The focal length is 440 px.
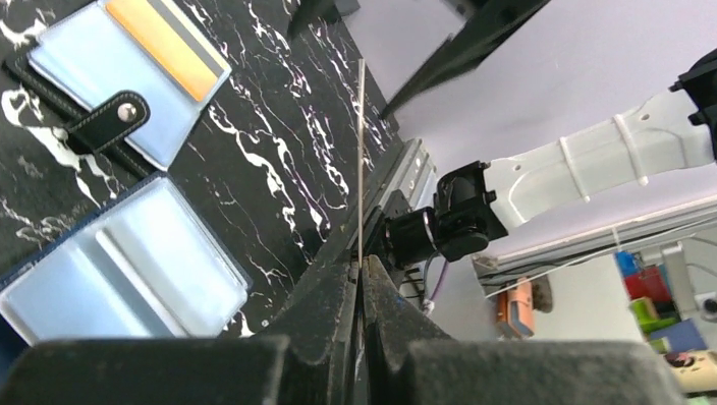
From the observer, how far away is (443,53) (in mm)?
220

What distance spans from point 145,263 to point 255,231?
0.117 m

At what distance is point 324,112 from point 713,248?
682mm

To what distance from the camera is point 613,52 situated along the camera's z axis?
2.104 ft

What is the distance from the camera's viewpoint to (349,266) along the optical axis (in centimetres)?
12.5

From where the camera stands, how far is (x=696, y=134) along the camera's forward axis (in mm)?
368

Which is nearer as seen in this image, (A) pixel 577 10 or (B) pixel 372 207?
(B) pixel 372 207

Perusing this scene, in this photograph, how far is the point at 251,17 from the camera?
467 millimetres

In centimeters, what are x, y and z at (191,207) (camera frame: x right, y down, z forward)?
(-11.4, 0.3, 30.4)

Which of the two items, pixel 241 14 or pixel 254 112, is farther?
pixel 241 14

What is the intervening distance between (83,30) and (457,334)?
22.51 inches

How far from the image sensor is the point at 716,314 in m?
0.789

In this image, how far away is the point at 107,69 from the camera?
0.922ft

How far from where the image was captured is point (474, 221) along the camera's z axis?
1.532 feet

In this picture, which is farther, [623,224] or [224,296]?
[623,224]

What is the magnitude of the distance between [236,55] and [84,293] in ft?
0.918

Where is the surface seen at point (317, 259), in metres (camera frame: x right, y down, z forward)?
(-0.039, 0.055, 0.420)

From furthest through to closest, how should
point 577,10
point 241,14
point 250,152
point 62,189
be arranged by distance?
1. point 577,10
2. point 241,14
3. point 250,152
4. point 62,189

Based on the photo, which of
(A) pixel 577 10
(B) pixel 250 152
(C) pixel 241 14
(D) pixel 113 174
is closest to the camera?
(D) pixel 113 174

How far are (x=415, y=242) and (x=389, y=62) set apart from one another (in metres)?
0.351

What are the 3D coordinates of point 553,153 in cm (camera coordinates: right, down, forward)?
(19.5, -4.9, 43.6)

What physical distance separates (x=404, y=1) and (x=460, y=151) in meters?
0.265

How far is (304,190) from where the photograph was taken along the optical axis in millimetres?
441
